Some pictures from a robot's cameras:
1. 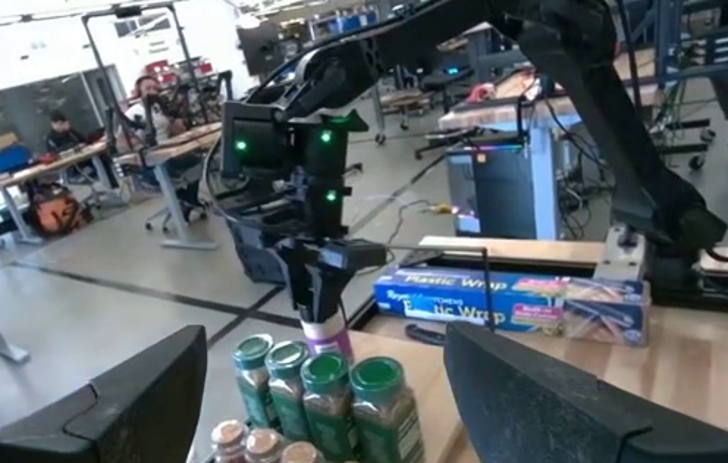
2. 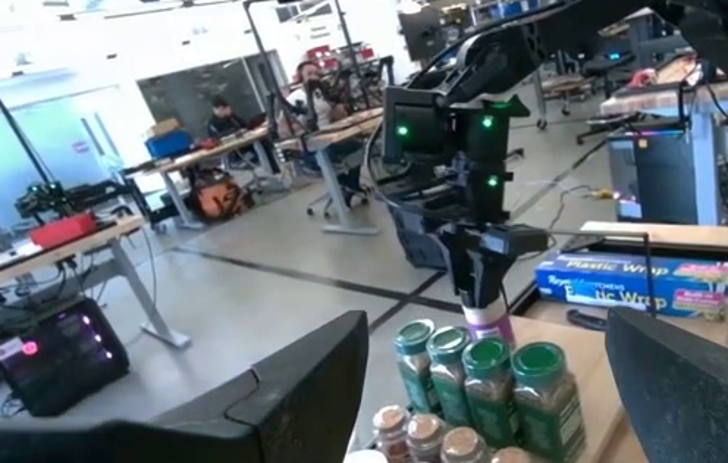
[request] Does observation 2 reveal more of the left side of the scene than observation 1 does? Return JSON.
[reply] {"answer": "yes"}
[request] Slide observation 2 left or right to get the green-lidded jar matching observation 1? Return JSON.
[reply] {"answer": "left"}
